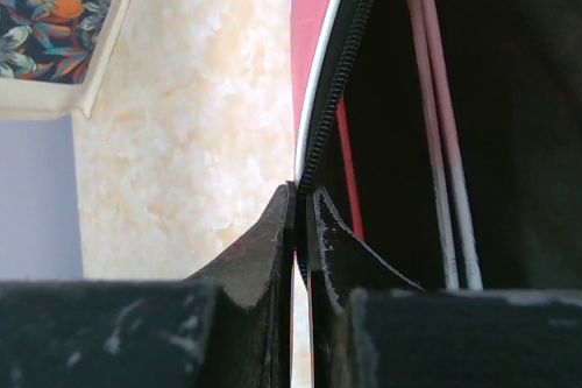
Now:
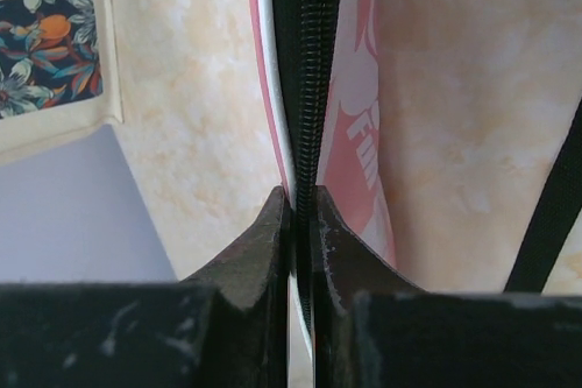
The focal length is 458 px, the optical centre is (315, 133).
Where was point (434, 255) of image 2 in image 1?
hidden
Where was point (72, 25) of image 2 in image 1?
[85, 10]
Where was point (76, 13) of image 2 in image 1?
[92, 1]
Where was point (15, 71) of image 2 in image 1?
[11, 34]
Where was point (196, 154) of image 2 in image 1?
[168, 165]
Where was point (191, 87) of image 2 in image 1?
[189, 101]
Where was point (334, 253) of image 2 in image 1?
on the gripper
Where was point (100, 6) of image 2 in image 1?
[116, 3]
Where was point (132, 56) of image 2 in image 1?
[130, 57]
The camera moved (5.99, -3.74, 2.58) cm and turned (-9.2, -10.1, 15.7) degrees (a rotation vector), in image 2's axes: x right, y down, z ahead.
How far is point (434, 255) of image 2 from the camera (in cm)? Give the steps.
Same point in image 1: hidden, so can't triangulate
Depth by eye: about 28.5 cm
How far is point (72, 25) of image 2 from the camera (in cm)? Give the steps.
Same point in image 1: (85, 10)
Lens distortion: small
Corrected for the turn = (85, 10) rotated by (9.2, 10.1, -15.7) degrees = (137, -4)
Parallax in x = 137 - 72 = 65 px
Pixels from centre = 137 - 315 = -178 px
Depth = (focal length * move right - pixels from centre * move ahead) / parallax = (458 * 5.99 - (-178) * 2.58) / 65 = (2743.42 - (-459.24)) / 65 = 3202.66 / 65 = 49.3 cm
